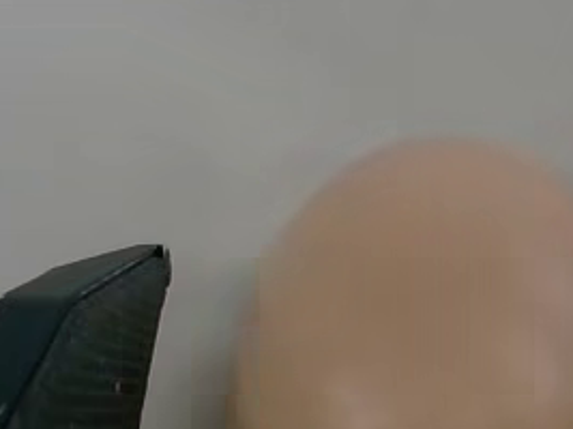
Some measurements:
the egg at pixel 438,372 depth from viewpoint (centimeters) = 8.5
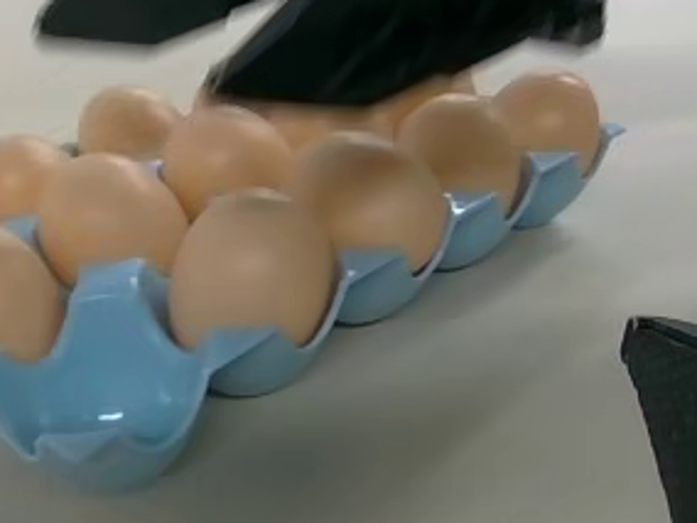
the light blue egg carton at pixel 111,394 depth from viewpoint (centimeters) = 22.0
